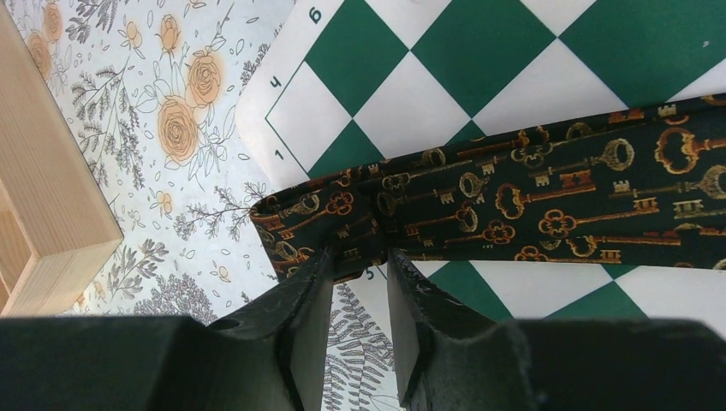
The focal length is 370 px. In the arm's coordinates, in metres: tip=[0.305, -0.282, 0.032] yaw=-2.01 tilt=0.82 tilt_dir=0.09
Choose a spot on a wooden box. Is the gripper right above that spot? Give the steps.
Wooden box: at (59, 229)
Where the gripper would land: (359, 255)
Error right in the image ≈ -0.235 m
Error up in the image ≈ -0.015 m (measured in the arm's xy plane; from this camera angle, the point appears above the landing spot)
Image right, in the arm's axes = (cos(yaw), sin(yaw)) = (cos(-2.01), sin(-2.01)) = (-0.425, -0.905)
Image up, in the arm's axes = (-sin(yaw), cos(yaw)) = (0.905, -0.425)
Move = error right * image right + error up * image up = -0.235 * (-0.425, -0.905) + (-0.015) * (0.905, -0.425) = (0.086, 0.219) m
New position = tip + move = (0.305, -0.282) + (0.086, 0.219) = (0.391, -0.063) m
Length of the move = sqrt(0.086^2 + 0.219^2) = 0.235 m
Lined up (within 0.02 m)? 0.235 >= 0.02, so no
